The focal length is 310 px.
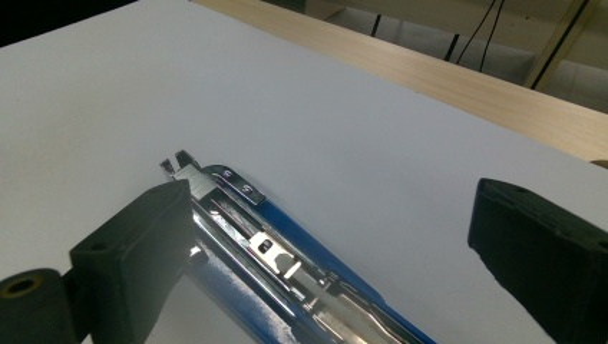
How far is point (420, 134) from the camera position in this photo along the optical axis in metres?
0.226

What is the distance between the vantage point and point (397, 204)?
7.35 inches

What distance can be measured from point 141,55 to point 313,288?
1.013ft

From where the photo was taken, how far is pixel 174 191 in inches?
3.17

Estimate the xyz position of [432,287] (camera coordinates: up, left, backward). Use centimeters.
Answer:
(-5.8, -6.4, -15.4)

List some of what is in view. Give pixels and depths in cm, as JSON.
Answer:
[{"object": "stapler", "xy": [287, 265], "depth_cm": 13.1}]

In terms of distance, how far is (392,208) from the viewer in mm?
185

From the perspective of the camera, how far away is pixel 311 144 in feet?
0.735

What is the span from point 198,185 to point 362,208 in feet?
0.307

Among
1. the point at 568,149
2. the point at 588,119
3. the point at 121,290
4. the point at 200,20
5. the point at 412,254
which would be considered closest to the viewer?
the point at 121,290

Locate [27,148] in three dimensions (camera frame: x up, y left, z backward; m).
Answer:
(0.017, 0.207, -0.232)

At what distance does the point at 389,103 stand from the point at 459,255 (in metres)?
0.132

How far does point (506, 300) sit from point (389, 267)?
5.6cm

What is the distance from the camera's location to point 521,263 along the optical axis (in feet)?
0.246

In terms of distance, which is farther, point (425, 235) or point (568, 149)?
point (568, 149)

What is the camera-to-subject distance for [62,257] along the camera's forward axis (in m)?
0.171

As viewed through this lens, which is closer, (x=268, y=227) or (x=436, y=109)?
(x=268, y=227)

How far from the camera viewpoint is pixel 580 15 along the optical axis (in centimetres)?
97.8
